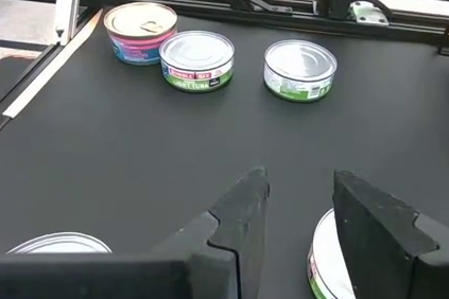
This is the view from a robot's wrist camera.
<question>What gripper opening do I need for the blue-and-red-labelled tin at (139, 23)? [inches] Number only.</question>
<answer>2.8</answer>
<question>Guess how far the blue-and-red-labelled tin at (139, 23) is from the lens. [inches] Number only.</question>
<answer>16.2</answer>
